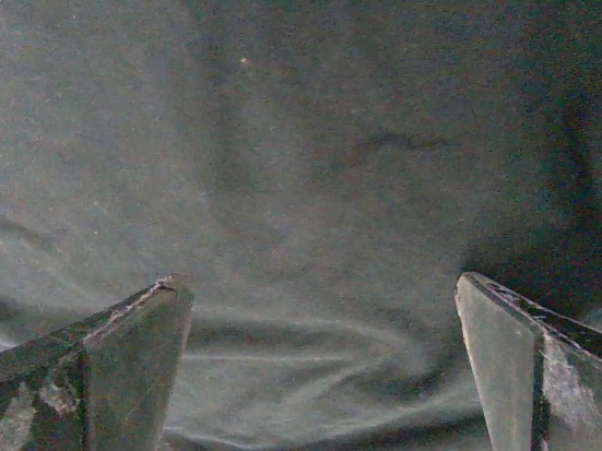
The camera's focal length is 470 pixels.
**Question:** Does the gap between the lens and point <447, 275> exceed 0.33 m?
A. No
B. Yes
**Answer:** A

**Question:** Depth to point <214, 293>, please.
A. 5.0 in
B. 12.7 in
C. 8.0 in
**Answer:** C

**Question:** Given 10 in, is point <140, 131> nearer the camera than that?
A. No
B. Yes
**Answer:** B

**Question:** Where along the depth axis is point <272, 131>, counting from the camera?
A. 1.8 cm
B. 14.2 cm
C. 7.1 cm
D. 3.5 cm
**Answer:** B

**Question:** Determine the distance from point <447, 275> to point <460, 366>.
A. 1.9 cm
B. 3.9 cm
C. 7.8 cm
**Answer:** B

